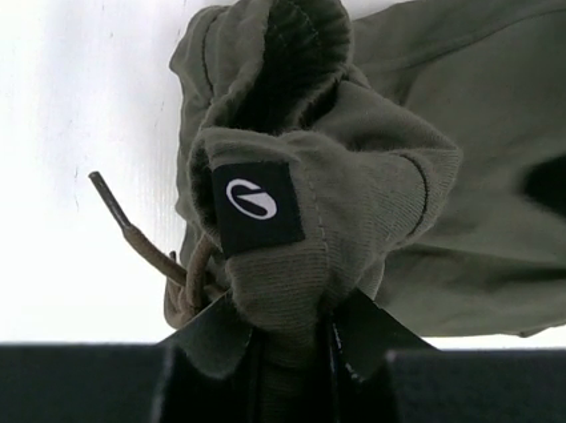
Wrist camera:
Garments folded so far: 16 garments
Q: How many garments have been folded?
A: 16 garments
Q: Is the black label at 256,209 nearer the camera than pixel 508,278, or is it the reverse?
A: The black label at 256,209.
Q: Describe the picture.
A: A dark gripper is holding a bunched-up olive-green garment with a drawstring and a black label over a white surface.
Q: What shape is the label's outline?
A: Roughly square
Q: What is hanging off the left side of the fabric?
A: It is a brown drawstring with a dark tip.
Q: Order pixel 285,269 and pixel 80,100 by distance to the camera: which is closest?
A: Pixel 285,269.
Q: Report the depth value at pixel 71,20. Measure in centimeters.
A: 35.3 cm.
